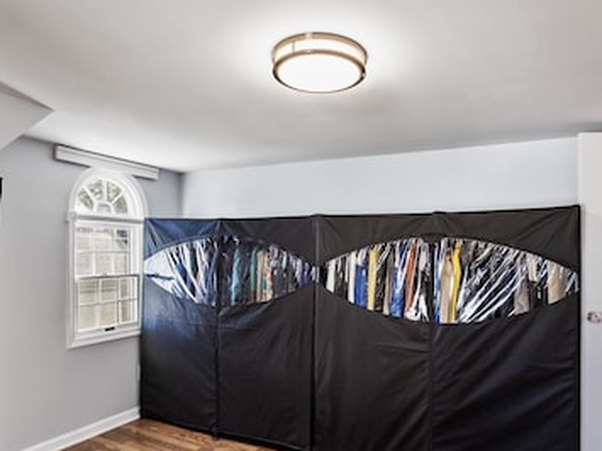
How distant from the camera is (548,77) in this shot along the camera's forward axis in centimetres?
188

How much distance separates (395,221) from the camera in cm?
282

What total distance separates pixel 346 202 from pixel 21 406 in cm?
279

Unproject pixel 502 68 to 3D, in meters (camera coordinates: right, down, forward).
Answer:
(0.88, -0.67, 1.82)

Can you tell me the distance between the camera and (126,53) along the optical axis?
180 centimetres

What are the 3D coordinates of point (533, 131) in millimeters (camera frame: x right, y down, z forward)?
(1512, -596, 2663)

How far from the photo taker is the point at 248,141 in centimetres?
308

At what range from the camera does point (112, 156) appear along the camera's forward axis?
11.7 ft

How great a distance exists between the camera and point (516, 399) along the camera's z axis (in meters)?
2.32

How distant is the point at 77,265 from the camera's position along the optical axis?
3405mm

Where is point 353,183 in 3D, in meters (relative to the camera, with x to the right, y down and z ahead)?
(0.45, -0.33, 3.47)

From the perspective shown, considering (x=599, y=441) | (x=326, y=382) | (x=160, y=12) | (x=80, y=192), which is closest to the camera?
(x=160, y=12)

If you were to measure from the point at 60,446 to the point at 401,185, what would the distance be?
3249mm

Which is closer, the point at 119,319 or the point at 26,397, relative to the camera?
the point at 26,397

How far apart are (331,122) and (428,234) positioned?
949mm

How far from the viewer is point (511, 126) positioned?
2575 millimetres

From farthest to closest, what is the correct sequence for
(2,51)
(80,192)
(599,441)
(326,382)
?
(80,192) → (326,382) → (599,441) → (2,51)

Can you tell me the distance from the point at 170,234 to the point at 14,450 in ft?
6.16

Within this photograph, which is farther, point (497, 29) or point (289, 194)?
point (289, 194)

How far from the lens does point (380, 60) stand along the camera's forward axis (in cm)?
179

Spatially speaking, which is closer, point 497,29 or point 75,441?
point 497,29

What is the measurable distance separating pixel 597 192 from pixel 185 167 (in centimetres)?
325

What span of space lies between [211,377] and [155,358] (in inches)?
25.0
